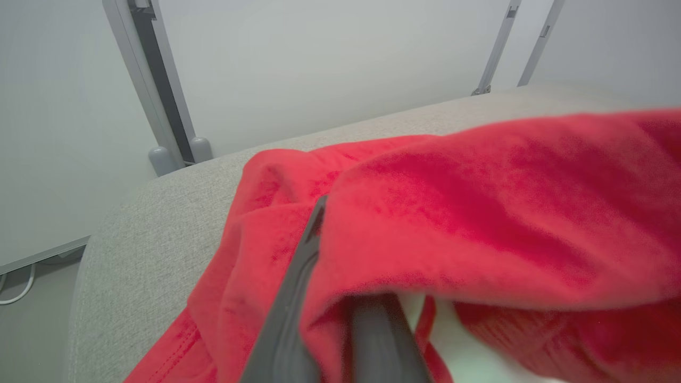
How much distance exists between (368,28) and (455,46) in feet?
1.255

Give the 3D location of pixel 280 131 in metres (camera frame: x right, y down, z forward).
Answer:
(-0.151, -0.152, 0.676)

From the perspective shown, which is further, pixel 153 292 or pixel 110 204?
pixel 110 204

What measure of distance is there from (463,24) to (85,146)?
102.4cm

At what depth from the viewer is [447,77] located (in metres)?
0.918

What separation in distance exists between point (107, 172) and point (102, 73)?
0.635 feet

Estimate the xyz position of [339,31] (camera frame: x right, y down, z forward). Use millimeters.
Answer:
(3, -371, 602)

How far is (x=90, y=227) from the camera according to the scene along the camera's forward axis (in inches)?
21.22

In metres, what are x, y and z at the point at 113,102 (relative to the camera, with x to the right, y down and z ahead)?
(-0.400, -0.156, 0.447)

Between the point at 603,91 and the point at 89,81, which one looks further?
the point at 603,91

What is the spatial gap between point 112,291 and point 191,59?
0.446 m

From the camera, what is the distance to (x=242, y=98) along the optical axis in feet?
1.881

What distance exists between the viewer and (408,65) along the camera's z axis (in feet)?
2.570

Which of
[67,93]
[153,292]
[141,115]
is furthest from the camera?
[141,115]

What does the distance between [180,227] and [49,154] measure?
17.18 inches

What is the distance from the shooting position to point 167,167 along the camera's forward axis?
1.841 ft

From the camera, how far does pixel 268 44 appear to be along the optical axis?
53.7cm

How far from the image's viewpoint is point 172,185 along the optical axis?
0.911 ft

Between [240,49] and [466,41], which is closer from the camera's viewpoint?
[240,49]

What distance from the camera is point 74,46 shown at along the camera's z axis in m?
0.377

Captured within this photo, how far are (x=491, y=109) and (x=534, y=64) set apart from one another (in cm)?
66.9

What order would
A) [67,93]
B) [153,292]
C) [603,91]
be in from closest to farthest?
1. [153,292]
2. [67,93]
3. [603,91]

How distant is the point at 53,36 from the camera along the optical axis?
356mm
